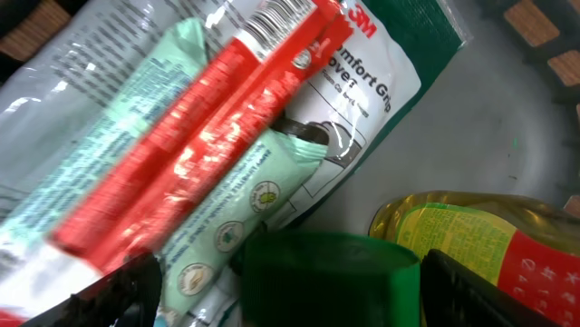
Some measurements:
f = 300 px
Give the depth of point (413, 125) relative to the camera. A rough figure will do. 16 centimetres
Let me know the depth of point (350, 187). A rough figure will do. 15 centimetres
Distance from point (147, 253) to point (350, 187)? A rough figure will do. 10 centimetres
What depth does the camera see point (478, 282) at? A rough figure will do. 7 centimetres
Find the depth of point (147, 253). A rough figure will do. 9 centimetres
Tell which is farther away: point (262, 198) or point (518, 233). point (262, 198)
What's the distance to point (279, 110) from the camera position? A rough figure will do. 10 centimetres
